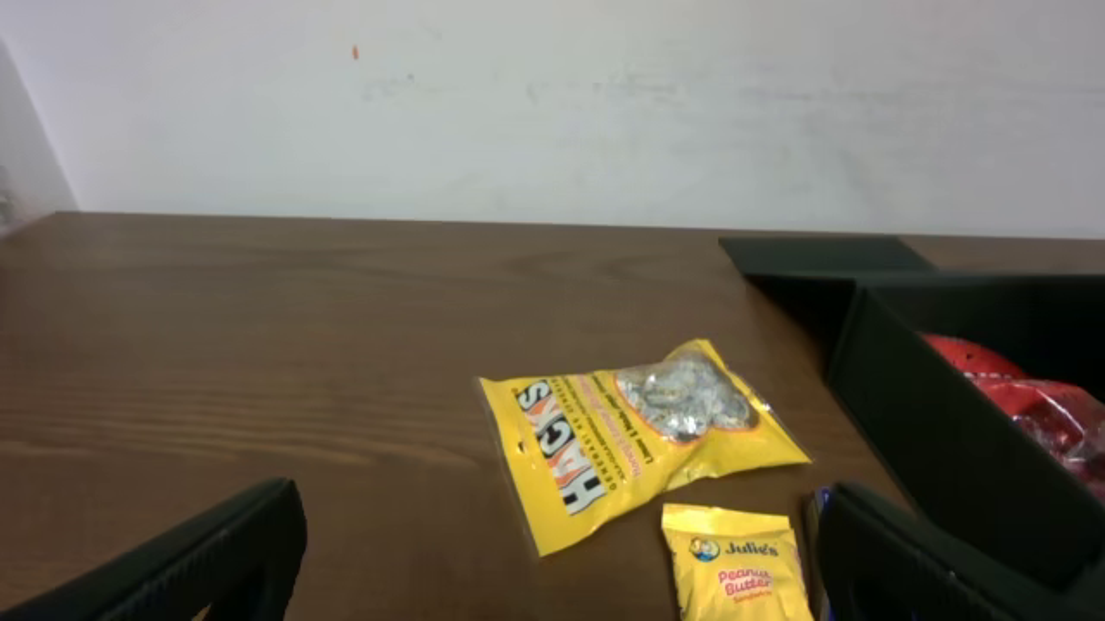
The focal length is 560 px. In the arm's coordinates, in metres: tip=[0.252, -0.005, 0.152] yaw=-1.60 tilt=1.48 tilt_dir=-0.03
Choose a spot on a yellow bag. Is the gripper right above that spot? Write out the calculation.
Yellow bag: pixel (734, 549)
Spot straight below the gripper: below the image
Error right in the image ≈ 0.086 m
Error up in the image ≈ 0.098 m
Image right, in the arm's axes = (cos(yaw), sin(yaw)) = (cos(-1.60), sin(-1.60)) = (-0.029, -1.000)
Image up, in the arm's axes = (-sin(yaw), cos(yaw)) = (1.000, -0.029)
Move = error right × image right + error up × image up = 0.086 × (-0.029, -1.000) + 0.098 × (1.000, -0.029) = (0.096, -0.089) m
Goal = tip + move = (0.252, -0.005) + (0.096, -0.089) = (0.348, -0.094) m
Length of the move = √(0.096² + (-0.089)²) = 0.131 m
Lined up (within 0.02 m)? 0.131 ≥ 0.02, so no
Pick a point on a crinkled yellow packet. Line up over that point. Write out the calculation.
Crinkled yellow packet: pixel (612, 433)
Spot straight below the gripper: below the image
Error right in the image ≈ 0.033 m
Error up in the image ≈ 0.159 m
Image right, in the arm's axes = (cos(yaw), sin(yaw)) = (cos(-1.60), sin(-1.60)) = (-0.029, -1.000)
Image up, in the arm's axes = (-sin(yaw), cos(yaw)) = (1.000, -0.029)
Move = error right × image right + error up × image up = 0.033 × (-0.029, -1.000) + 0.159 × (1.000, -0.029) = (0.158, -0.038) m
Goal = tip + move = (0.252, -0.005) + (0.158, -0.038) = (0.410, -0.043) m
Length of the move = √(0.158² + (-0.038)²) = 0.163 m
Lined up to begin with (within 0.02 m)? 0.163 ≥ 0.02, so no
